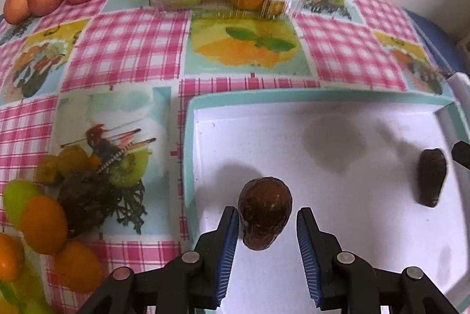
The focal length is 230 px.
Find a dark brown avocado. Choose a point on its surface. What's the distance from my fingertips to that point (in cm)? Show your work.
Where the fingertips would meet: at (264, 212), depth: about 13.1 cm
Dark brown avocado: at (265, 213), depth: about 11.6 cm
Ahead = object depth - fingertip depth = 11.6 - 13.1 = -1.5 cm
Right of the fingertips: about 0.0 cm
Down from the fingertips: about -0.3 cm
Straight-line distance = sqrt(ahead^2 + right^2 + down^2) = sqrt((-1.5)^2 + 0.0^2 + (-0.3)^2) = 1.5 cm
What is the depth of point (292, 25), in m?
0.238
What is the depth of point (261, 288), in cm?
13.9
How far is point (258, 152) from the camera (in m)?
0.171
